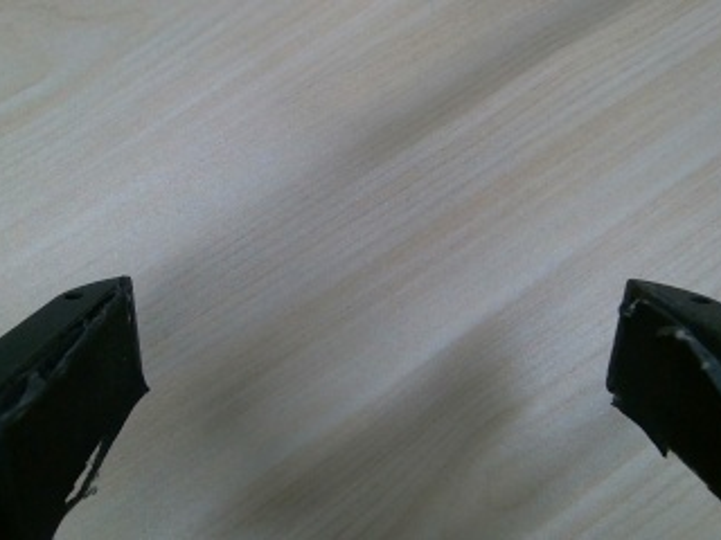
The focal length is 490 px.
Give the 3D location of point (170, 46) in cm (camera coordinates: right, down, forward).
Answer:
(-5.6, -6.6, 14.0)

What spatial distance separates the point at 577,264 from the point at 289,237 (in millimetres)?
78

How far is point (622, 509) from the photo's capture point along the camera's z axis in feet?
0.399

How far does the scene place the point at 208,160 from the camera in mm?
133

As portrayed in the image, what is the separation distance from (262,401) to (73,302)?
57 millimetres

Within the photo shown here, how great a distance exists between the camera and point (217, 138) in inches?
5.31

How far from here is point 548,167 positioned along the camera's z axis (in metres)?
0.141

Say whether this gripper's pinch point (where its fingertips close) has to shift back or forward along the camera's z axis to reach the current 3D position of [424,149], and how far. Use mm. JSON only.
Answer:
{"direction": "forward", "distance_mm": 25}

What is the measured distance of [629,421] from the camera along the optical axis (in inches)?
5.00

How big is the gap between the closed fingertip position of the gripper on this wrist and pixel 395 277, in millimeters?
19

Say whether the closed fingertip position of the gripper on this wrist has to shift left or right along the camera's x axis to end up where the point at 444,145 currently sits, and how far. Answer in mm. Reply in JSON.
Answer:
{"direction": "right", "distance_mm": 21}

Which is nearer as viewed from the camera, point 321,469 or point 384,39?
point 321,469

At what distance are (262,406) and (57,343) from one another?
0.061 meters

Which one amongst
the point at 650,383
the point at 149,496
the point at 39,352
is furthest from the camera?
the point at 149,496

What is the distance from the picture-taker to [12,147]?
12.9 cm

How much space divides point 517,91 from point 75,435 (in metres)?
0.139

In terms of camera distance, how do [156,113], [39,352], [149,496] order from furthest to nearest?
[156,113] → [149,496] → [39,352]

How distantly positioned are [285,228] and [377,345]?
1.56 inches

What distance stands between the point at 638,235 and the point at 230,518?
12.9cm

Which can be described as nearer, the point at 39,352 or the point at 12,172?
the point at 39,352

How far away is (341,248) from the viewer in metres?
0.131

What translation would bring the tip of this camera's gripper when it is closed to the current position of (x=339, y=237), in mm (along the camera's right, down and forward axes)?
(-8, -16, 18)

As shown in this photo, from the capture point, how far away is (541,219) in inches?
5.40

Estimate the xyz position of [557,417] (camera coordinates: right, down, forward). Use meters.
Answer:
(0.049, 0.037, 0.125)

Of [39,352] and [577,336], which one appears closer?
[39,352]

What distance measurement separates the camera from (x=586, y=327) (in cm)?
13.1

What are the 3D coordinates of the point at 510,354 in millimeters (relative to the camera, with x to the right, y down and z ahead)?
(38, 22, 128)
